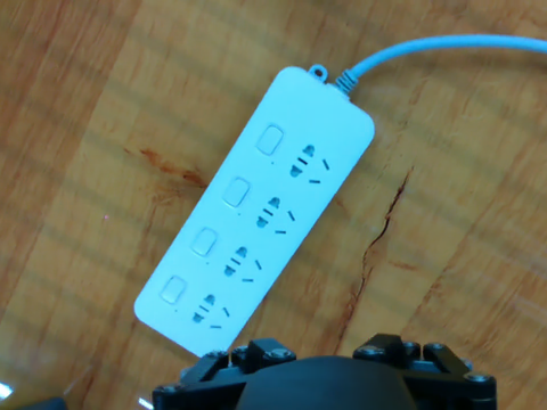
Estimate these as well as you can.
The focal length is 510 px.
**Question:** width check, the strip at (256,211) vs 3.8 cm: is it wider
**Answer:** Yes

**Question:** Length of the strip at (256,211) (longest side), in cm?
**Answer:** 21 cm

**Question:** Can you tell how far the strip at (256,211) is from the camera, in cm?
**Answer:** 35 cm

